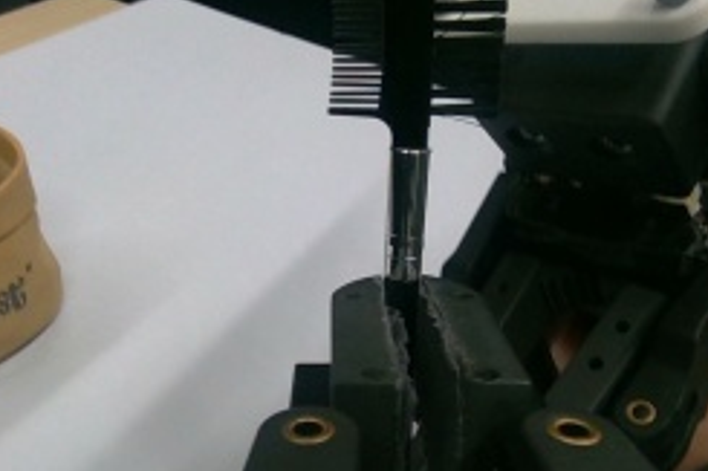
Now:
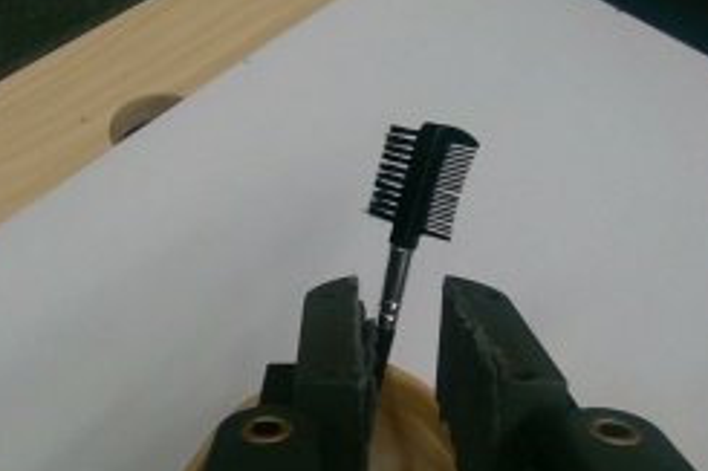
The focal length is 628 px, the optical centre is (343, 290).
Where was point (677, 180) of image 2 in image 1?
[306, 120]
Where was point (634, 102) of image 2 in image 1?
[283, 83]
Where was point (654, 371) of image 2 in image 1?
[265, 215]
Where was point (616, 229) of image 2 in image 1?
[253, 146]
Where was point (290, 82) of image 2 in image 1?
[11, 78]
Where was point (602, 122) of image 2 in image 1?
[256, 94]
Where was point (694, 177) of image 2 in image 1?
[319, 118]
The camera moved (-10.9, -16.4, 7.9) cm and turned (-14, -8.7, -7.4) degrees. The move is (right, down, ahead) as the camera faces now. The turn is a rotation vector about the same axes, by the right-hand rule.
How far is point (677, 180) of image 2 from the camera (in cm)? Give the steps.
In image 1: (306, 120)
Lens distortion: small
Corrected for the turn = (306, 120) rotated by (14, 8.7, 7.4) degrees = (438, -59)
Disparity in x = 438 - 677 = -239 px
Pixels from centre = 438 - 343 = 95 px
Depth = (focal length * move right - pixels from centre * move ahead) / disparity = (628 * (-10.9) - 95 * 7.9) / (-239) = (-6845.2 - 750.5) / (-239) = -7595.7 / (-239) = 31.8 cm
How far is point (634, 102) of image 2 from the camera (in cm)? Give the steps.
In image 1: (283, 83)
Lens distortion: small
Corrected for the turn = (283, 83) rotated by (14, 8.7, 7.4) degrees = (419, -107)
Disparity in x = 419 - 634 = -215 px
Pixels from centre = 419 - 343 = 76 px
Depth = (focal length * move right - pixels from centre * move ahead) / disparity = (628 * (-10.9) - 76 * 7.9) / (-215) = (-6845.2 - 600.4) / (-215) = -7445.6 / (-215) = 34.6 cm
